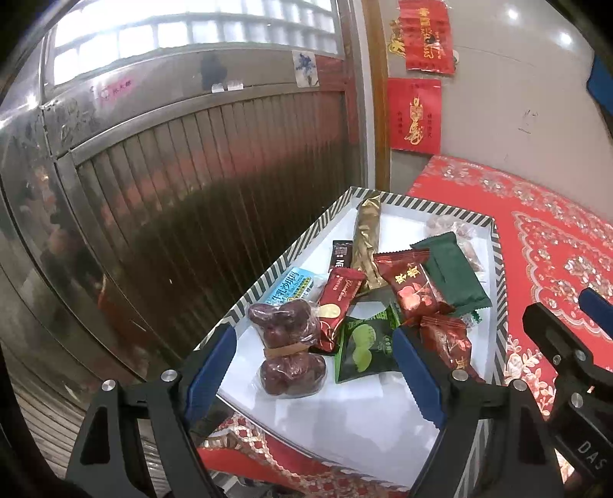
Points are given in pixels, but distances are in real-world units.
1. What's the spatial distance between the point at (263, 338) and the point at (157, 270)?
21.4 cm.
2. What's the spatial distance between the point at (129, 277) and the point at (258, 371)?
20.9 cm.
3. What's the spatial distance between the point at (181, 82) and the point at (162, 323)?
33.8 cm.
4. From where this photo was taken, how far away is the point at (129, 277)?
23.4 cm.
5. Let me know whether the point at (181, 82) is farther from the camera than 40 cm. (yes/no)
No.
6. Please report the distance between the lens and the point at (157, 270).
27.2 cm.
7. Is the point at (162, 323) further back in the scene than the point at (258, 371)? (yes/no)
Yes.
8. I'd like the distance from the camera to the point at (263, 338).
16.0 cm.
